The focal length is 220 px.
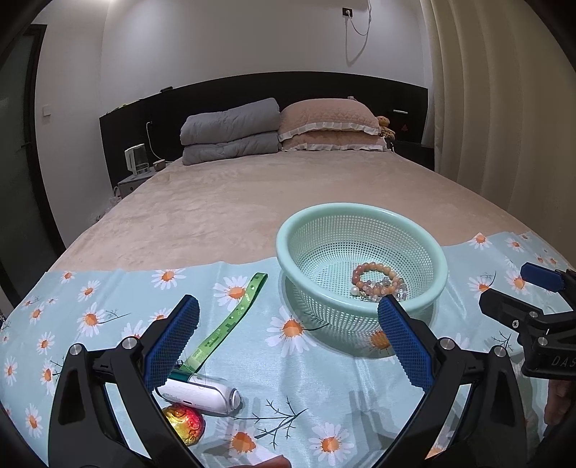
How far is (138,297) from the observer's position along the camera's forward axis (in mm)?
273

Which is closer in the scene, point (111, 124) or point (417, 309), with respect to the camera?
point (417, 309)

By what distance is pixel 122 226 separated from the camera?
50.5cm

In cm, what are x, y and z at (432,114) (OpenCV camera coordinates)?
(124.0, -102.6, 138.8)

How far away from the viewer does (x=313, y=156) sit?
1102 mm

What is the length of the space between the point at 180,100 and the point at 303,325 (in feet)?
6.057

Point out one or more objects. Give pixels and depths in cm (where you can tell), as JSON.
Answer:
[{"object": "teddy bear", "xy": [385, 124], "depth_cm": 149.6}, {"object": "beaded bracelet", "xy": [378, 279]}, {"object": "mint green mesh basket", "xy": [360, 230]}, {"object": "daisy-print cloth", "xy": [317, 360], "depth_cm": 19.4}, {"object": "green strap", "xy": [234, 320], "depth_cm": 24.3}, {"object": "shiny red-gold ball", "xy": [183, 423]}]

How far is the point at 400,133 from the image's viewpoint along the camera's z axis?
156.1 cm

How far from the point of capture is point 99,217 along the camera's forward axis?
1464mm

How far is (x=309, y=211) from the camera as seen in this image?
311 millimetres

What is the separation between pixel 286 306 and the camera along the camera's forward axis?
9.78 inches

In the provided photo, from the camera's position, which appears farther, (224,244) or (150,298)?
(224,244)

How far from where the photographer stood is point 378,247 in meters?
0.334

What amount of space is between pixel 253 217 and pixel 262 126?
3.103 ft

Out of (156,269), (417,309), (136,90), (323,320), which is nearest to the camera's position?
(417,309)

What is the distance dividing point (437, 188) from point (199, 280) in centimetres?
77.7

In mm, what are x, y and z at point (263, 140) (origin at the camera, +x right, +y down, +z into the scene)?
(-144, -561, 1235)

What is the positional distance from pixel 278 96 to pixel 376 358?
67.13 inches
